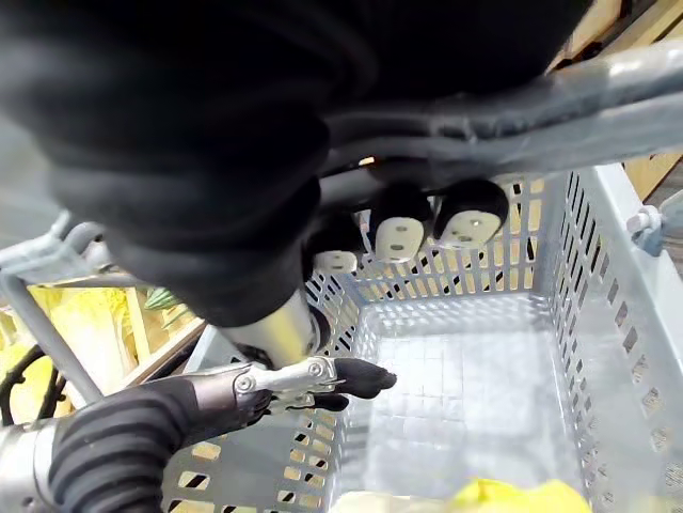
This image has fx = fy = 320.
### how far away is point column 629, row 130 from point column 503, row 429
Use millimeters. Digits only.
329

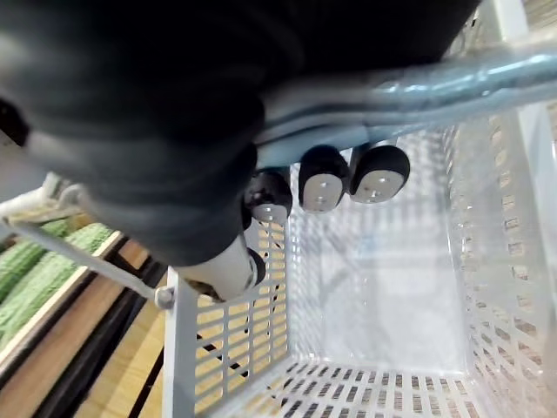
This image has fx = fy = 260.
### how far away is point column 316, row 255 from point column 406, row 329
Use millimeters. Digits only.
135

